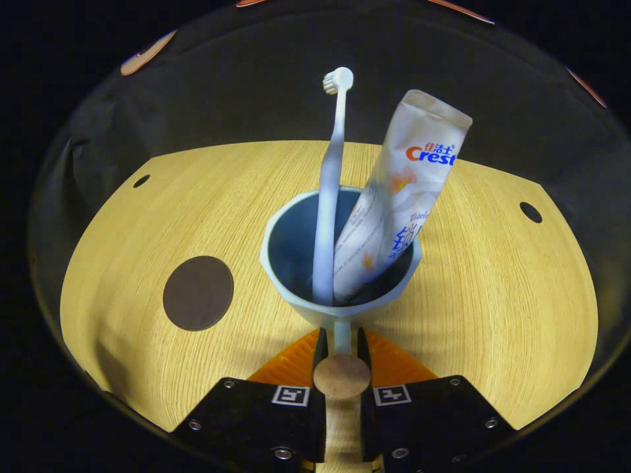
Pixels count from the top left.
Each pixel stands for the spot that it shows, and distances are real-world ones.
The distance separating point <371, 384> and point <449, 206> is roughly 26.6 cm.
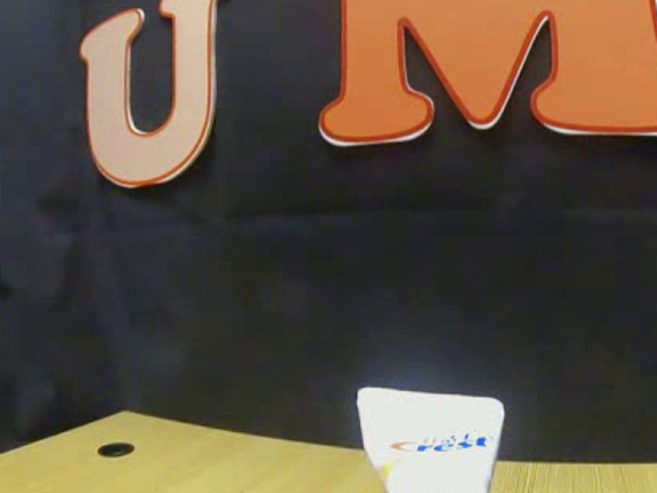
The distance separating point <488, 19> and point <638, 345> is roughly 39.5 cm.
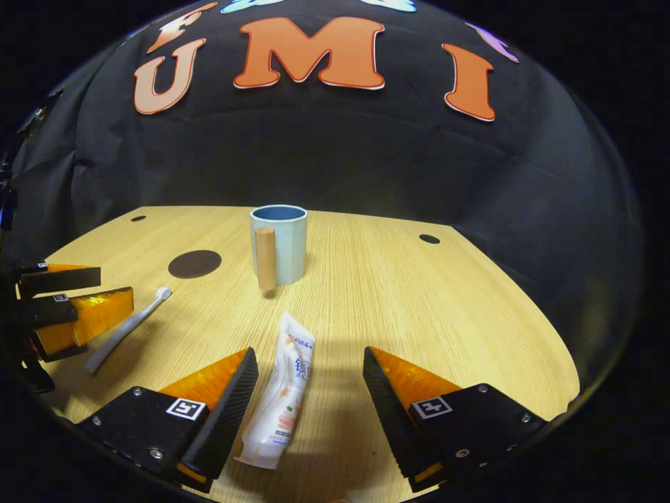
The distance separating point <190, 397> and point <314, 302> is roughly 21.0 cm.
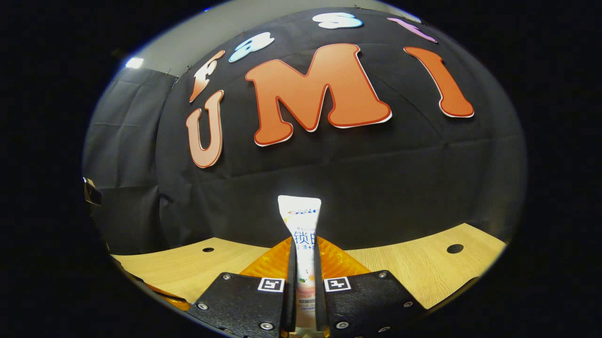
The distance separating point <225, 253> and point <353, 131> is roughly 63.6 cm.
